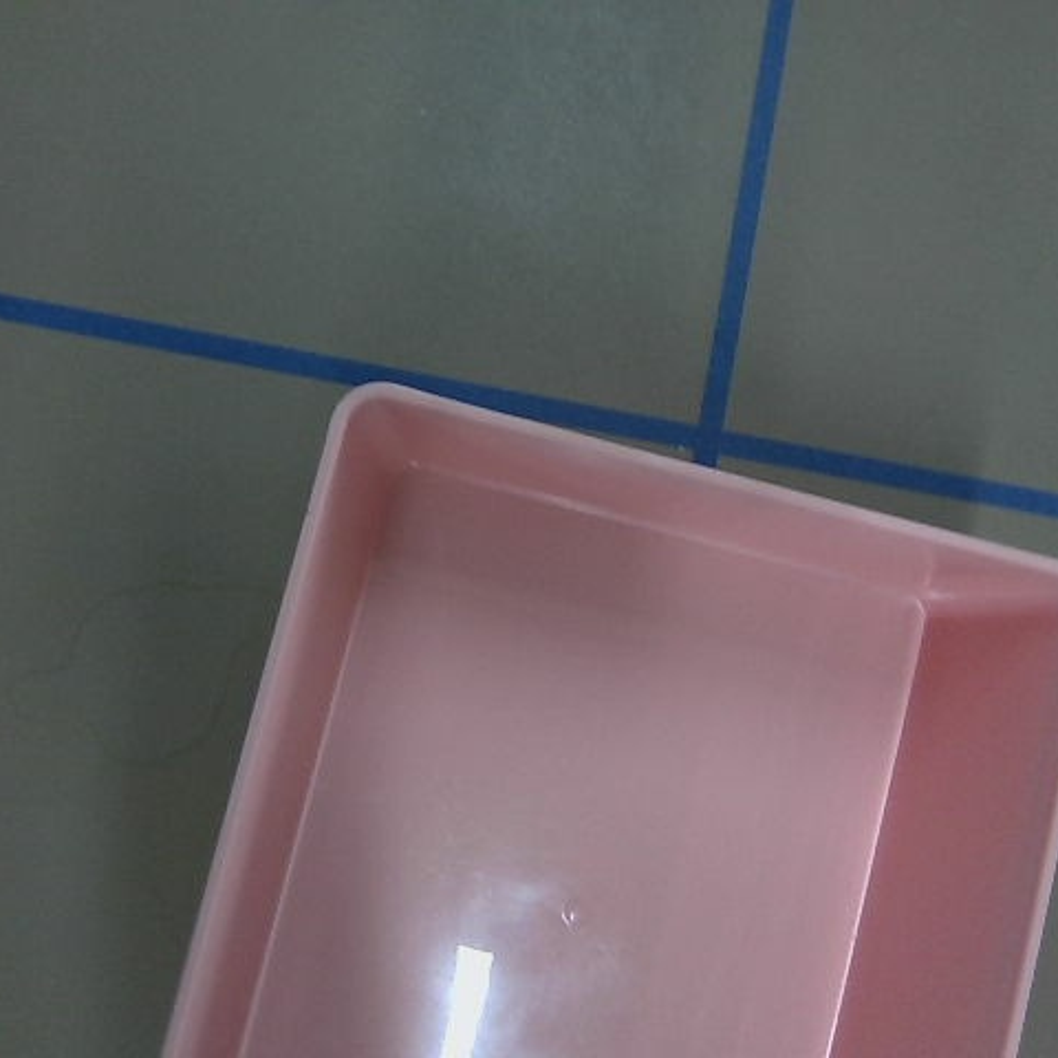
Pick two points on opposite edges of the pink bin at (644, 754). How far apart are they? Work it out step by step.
Physical size ≈ 24.6 cm
Edge pixels: (254, 714), (1041, 919)
Size in the image = √((1041 − 254)² + (919 − 714)²) = 813 px
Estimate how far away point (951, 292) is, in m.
0.426
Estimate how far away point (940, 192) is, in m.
0.428
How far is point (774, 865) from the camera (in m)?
0.401
